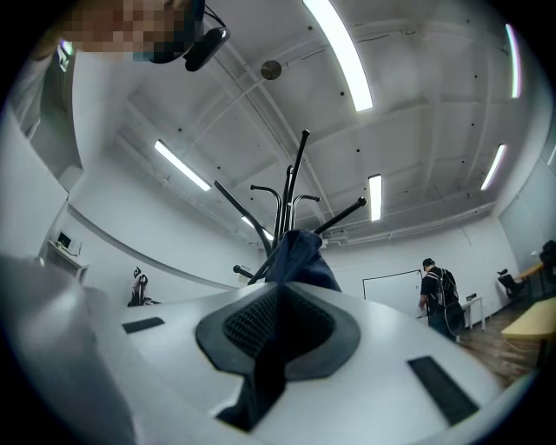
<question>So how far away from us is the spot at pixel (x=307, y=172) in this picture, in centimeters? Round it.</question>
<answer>245 centimeters.</answer>
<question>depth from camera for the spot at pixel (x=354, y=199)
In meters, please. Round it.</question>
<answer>2.98 meters.</answer>
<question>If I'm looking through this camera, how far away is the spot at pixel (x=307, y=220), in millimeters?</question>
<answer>3673 millimeters.</answer>
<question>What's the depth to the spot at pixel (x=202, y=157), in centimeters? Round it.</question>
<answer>228 centimeters.</answer>
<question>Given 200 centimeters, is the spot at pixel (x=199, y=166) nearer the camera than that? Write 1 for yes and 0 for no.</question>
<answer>0</answer>
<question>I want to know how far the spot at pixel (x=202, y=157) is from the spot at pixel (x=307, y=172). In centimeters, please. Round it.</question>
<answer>214 centimeters.</answer>
